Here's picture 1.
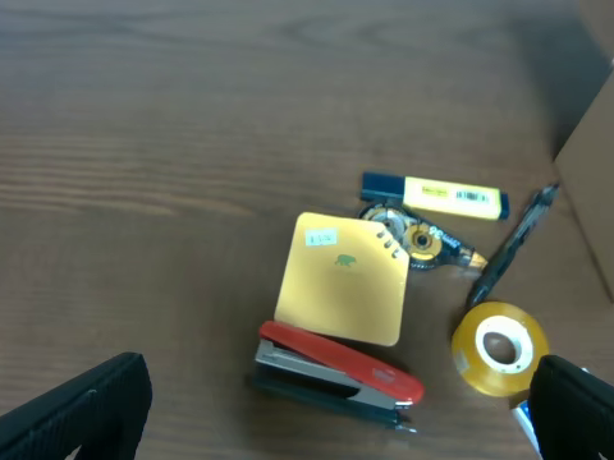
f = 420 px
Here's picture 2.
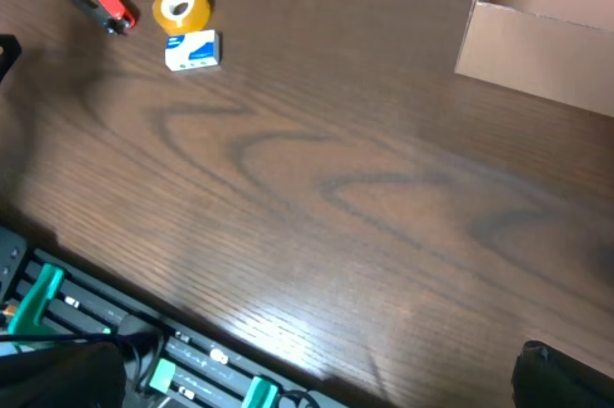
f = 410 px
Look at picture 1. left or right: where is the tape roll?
right
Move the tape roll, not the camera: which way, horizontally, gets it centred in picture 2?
right
